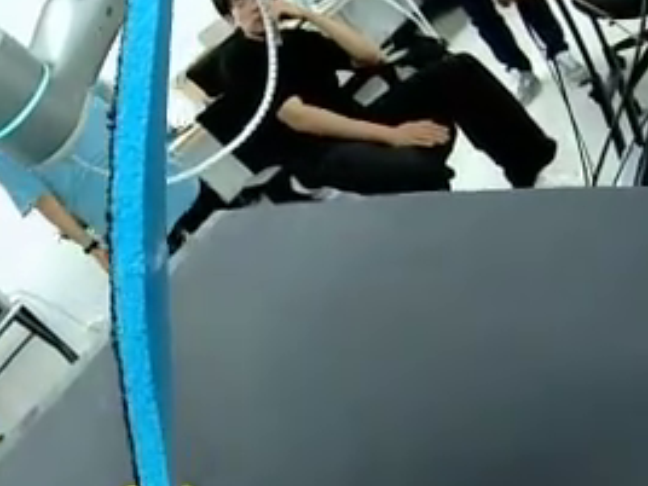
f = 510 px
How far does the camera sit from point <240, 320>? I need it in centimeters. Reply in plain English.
The range from the camera to point <240, 320> is 58.2 cm.

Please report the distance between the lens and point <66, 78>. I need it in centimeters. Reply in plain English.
Point <66, 78> lies at roughly 45.7 cm from the camera.

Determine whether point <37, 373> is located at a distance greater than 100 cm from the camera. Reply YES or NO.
YES

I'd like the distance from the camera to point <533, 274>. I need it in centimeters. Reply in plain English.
The picture puts point <533, 274> at a depth of 35.7 cm.

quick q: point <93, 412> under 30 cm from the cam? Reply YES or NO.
NO

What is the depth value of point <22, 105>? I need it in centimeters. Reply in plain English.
Looking through the camera, point <22, 105> is about 41.1 cm away.

